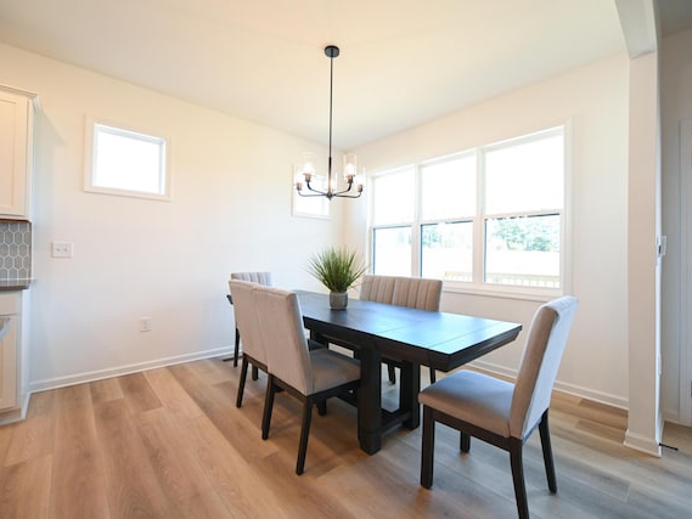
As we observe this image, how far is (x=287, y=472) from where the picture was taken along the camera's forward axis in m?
1.70

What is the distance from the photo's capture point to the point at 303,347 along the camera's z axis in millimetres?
1700

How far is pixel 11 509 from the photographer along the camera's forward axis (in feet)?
4.66

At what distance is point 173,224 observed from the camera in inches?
130

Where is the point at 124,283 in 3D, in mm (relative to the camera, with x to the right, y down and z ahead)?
(-2157, 239, 3030)

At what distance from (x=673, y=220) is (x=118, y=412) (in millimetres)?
4320

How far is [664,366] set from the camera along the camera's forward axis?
91.2 inches

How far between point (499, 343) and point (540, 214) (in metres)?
1.83

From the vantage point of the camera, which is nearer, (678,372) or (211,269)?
(678,372)

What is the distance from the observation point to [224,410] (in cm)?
237

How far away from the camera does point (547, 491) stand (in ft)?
5.16

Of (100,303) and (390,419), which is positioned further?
(100,303)

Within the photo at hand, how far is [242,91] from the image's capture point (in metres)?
3.16

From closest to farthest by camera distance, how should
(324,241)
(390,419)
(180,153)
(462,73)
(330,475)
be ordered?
(330,475), (390,419), (462,73), (180,153), (324,241)

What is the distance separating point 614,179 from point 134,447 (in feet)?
13.0

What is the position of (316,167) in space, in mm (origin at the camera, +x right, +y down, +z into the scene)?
(-434, -1362, 4591)

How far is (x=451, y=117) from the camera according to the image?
11.7 feet

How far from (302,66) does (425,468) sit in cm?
309

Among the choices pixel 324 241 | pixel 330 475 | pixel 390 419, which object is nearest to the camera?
pixel 330 475

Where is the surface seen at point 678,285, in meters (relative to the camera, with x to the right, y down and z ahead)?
(2.41, 0.19, 2.26)

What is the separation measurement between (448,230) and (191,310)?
3072mm

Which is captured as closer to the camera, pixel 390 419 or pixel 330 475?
pixel 330 475

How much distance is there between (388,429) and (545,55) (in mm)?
3107
